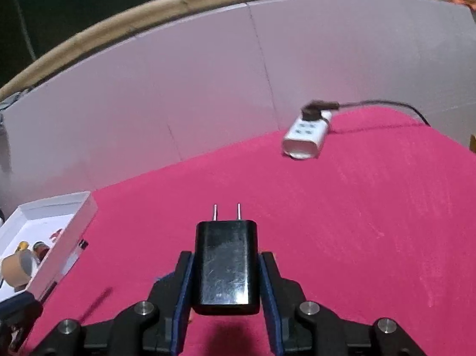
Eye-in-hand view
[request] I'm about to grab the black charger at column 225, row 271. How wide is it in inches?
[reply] 1.1 inches.
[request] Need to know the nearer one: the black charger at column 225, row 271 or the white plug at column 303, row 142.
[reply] The black charger.
